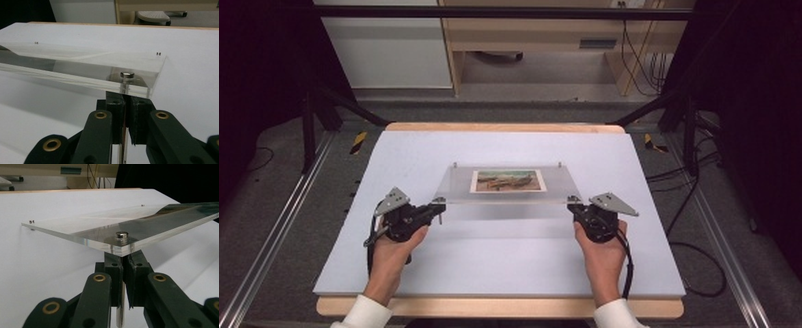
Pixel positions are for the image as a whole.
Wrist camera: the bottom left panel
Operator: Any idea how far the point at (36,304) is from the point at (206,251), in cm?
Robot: 35.4 centimetres
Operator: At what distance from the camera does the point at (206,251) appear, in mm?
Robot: 340 millimetres
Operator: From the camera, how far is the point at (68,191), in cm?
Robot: 41.5 centimetres
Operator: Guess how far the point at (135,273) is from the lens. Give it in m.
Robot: 0.076 metres
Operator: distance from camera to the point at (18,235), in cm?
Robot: 23.4 centimetres
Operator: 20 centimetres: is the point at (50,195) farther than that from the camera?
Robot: yes
